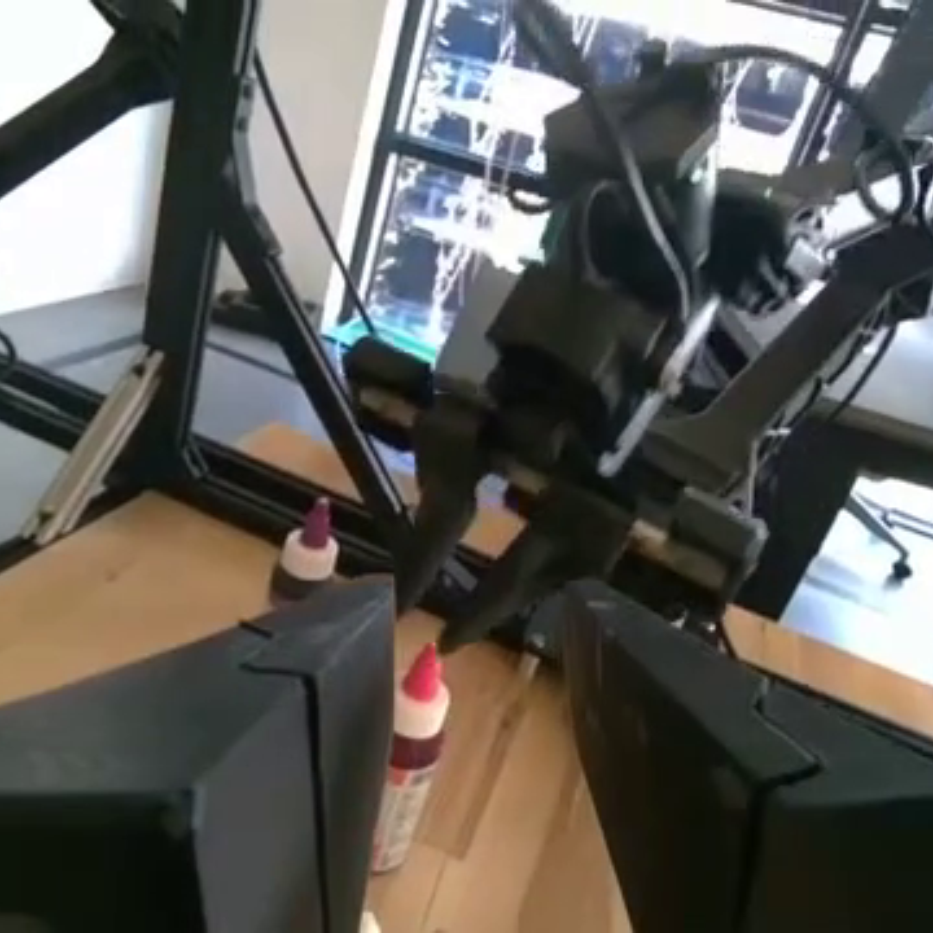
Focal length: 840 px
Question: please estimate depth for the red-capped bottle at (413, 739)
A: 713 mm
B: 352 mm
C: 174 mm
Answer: B

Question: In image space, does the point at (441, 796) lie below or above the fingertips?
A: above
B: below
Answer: B

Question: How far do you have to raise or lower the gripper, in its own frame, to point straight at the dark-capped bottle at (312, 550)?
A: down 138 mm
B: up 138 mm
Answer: A

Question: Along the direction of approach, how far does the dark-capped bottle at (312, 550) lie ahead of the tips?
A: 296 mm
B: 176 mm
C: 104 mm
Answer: A

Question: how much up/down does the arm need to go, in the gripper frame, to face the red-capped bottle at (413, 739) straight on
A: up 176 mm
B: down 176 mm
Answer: B

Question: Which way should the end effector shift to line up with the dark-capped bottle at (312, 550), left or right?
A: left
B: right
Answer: A

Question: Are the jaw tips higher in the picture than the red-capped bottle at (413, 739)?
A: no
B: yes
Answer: B

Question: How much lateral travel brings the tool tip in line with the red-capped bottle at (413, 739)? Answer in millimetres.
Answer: left 10 mm

